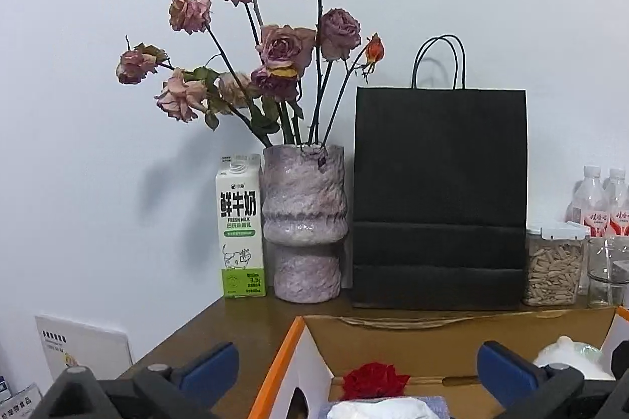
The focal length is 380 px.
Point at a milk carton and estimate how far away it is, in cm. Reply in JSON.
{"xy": [240, 173], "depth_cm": 57.3}
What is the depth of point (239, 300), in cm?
59.4
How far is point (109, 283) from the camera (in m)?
0.76
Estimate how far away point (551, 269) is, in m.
0.53
